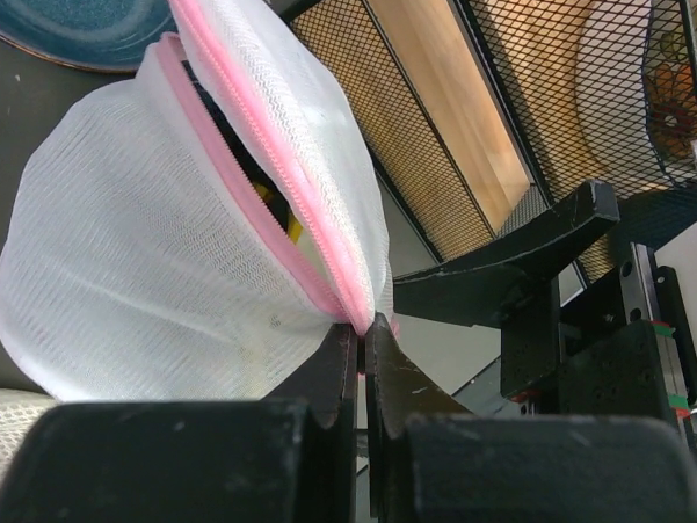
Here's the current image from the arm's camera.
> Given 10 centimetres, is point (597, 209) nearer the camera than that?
no
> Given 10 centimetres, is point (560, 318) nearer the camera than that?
no
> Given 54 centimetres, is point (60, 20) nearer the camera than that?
yes
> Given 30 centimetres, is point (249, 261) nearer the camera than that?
yes
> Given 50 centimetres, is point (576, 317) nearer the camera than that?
yes
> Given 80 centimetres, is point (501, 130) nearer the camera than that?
yes
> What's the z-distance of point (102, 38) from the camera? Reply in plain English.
The camera sees point (102, 38) at a depth of 26.0 centimetres.
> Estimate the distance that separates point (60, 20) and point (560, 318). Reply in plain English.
Between point (60, 20) and point (560, 318), the distance is 30.3 centimetres.
